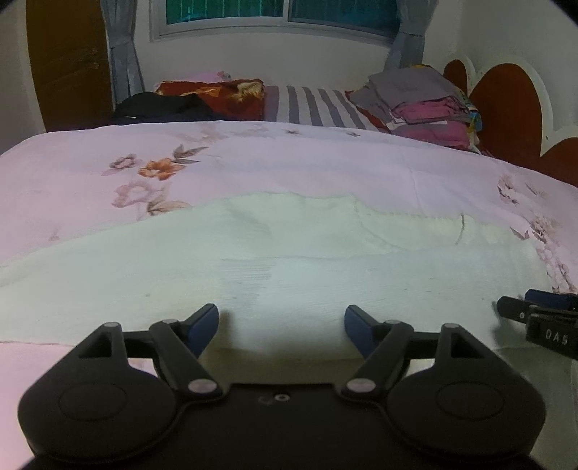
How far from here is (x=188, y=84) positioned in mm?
1153

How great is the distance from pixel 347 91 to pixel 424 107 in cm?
65.9

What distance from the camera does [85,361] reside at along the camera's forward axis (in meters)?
0.06

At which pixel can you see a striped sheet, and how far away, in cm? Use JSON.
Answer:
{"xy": [314, 105], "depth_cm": 127.4}

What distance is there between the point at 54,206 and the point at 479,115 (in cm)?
164.5

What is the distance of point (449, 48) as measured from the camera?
1.21m

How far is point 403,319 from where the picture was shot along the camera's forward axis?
7.26 inches

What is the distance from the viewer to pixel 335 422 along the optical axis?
0.157 ft

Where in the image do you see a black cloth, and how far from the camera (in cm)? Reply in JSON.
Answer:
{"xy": [163, 107], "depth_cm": 85.4}

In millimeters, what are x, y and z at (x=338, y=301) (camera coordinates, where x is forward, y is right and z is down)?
(193, 41, 43)

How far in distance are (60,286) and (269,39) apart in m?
1.76

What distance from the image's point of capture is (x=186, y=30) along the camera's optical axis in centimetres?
123.3

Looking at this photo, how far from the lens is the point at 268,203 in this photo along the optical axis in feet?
0.86

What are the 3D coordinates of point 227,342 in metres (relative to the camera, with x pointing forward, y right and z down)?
(0.166, -0.037, 0.065)

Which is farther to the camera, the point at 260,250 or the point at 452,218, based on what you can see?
the point at 452,218

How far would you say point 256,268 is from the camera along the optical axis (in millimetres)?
209

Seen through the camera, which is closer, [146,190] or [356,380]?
[356,380]

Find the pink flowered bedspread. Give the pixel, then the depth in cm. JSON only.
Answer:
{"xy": [325, 163], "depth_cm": 32.7}

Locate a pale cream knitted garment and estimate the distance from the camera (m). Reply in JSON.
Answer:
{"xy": [289, 260], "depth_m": 0.216}

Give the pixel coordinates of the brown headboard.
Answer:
[506,109]

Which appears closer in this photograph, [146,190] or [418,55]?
[146,190]

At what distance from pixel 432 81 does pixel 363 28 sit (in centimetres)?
63.5

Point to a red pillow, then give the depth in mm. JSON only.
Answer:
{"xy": [217, 94], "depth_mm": 1052}
